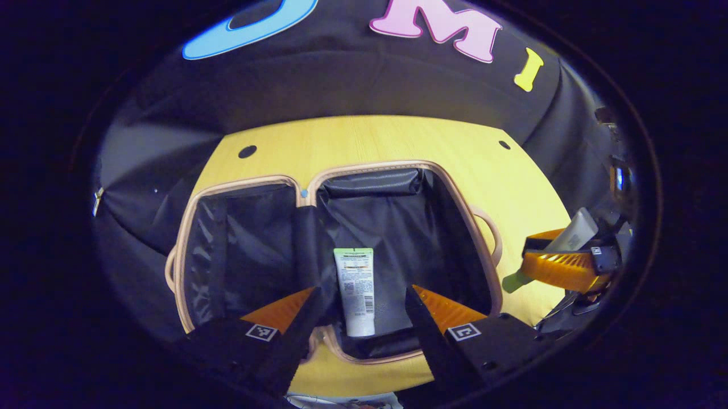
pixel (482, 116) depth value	48.8 cm.
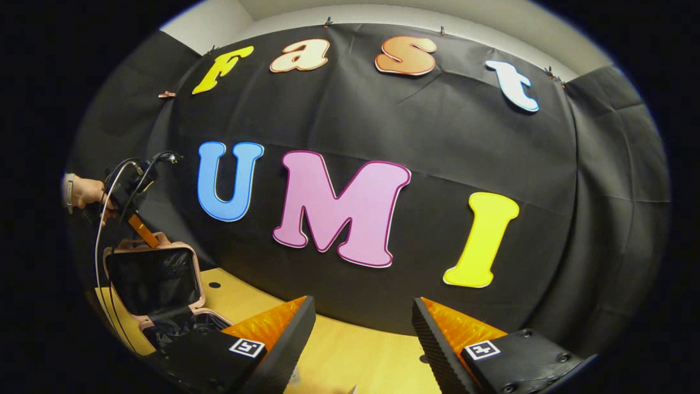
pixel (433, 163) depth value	48.0 cm.
